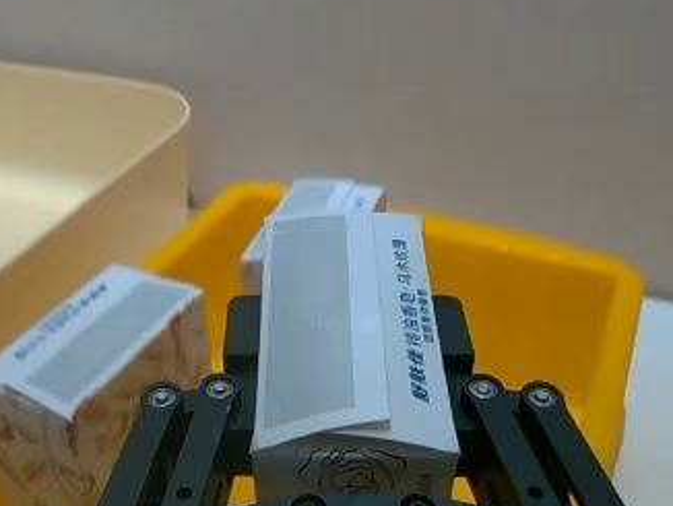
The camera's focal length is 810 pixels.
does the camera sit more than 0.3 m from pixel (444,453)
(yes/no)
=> No
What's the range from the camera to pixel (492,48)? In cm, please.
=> About 39.2 cm
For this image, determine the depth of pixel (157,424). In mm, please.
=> About 146 mm
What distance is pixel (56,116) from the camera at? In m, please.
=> About 0.482 m
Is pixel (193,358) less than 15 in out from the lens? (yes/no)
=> Yes
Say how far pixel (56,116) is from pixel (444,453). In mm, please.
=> About 405 mm
